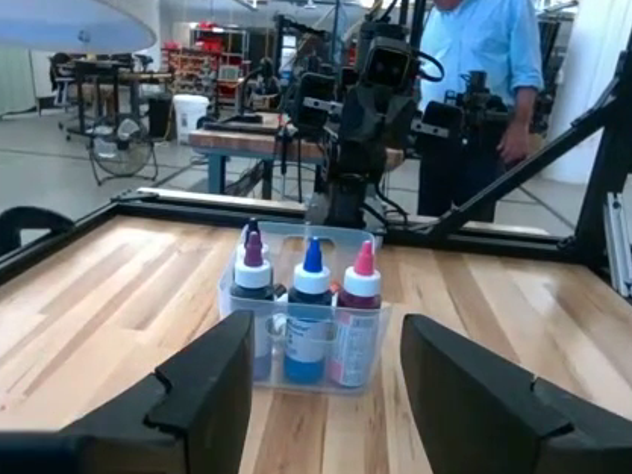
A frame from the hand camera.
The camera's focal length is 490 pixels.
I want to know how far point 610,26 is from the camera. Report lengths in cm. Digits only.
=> 368
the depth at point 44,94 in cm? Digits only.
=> 474
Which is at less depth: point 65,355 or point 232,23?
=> point 65,355
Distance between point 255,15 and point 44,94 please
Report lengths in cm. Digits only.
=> 230
